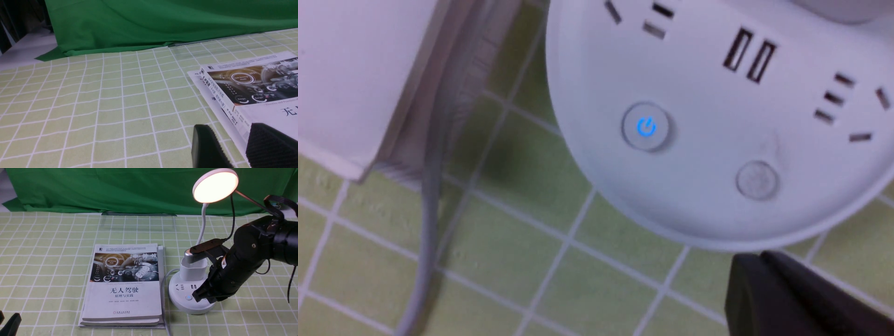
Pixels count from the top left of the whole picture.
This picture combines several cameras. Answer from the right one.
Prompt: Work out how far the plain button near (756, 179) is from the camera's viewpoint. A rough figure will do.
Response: around 15 cm

